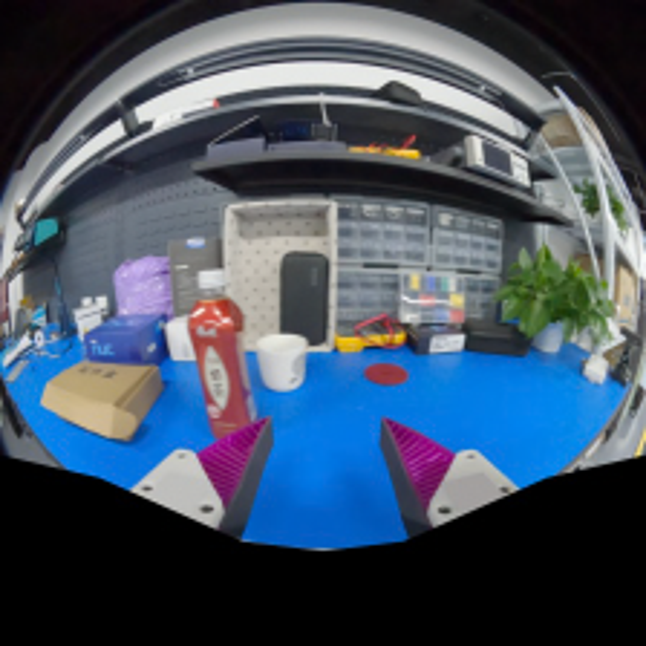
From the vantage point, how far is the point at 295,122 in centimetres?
53.0

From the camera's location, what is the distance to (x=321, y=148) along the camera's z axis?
0.524 metres

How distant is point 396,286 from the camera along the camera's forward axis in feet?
2.197

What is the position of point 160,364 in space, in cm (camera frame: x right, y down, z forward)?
(-39.6, 10.4, 50.6)

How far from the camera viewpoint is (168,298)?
23.07 inches

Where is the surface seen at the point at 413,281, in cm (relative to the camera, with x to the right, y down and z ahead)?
(23.2, -10.5, 62.4)

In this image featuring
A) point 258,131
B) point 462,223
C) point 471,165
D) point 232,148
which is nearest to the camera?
point 471,165

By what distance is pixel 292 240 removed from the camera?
60.4 centimetres

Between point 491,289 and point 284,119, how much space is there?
0.855 m

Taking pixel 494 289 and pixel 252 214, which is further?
pixel 494 289

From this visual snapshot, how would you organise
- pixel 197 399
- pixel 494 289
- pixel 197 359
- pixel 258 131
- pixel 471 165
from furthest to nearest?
pixel 494 289
pixel 258 131
pixel 471 165
pixel 197 399
pixel 197 359

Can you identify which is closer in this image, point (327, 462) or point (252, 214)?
point (327, 462)

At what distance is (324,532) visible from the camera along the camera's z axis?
175 millimetres

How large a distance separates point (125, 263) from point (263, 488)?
71.1 cm

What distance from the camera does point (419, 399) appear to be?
40.0cm

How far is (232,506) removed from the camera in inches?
2.56

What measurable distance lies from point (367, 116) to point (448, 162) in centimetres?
29.8

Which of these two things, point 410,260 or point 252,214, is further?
point 410,260

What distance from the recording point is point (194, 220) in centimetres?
74.3

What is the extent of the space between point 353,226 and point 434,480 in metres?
0.627

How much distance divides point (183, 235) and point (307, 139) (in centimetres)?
52.9

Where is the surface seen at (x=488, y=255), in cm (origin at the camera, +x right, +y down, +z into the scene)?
(51.5, -20.8, 64.7)

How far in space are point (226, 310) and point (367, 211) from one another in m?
0.498
